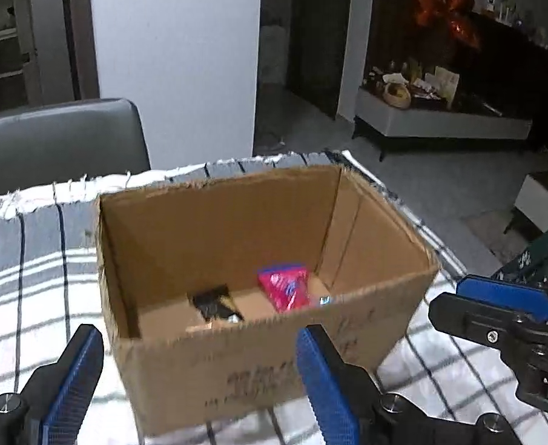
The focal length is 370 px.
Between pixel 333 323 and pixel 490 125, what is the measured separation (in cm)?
307.2

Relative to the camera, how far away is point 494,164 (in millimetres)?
2712

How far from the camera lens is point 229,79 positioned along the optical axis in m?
1.322

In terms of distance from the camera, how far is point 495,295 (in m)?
0.165

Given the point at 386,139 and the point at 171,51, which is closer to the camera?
the point at 171,51

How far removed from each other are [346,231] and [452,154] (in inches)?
107.72

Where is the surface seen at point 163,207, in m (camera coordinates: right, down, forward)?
(-0.090, -0.013, 0.295)

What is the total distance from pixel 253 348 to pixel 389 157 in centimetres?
243.5

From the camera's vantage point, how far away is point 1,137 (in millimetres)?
511

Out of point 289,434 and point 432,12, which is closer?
point 289,434

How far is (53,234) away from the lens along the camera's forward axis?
0.441 m

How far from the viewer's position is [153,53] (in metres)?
1.149

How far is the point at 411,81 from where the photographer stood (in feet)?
7.675

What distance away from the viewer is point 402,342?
1.240 ft

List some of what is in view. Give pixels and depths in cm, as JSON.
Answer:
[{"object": "open cardboard box", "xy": [253, 357], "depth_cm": 22.0}, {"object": "worktop", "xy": [11, 284], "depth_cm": 35.9}, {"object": "pink snack packet", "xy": [286, 287], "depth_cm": 37.0}, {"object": "black packet", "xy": [214, 306], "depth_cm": 36.4}]

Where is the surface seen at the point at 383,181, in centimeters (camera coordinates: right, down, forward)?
(66.1, -24.1, 215.8)

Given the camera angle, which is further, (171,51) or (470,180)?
(470,180)

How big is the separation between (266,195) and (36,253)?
312mm
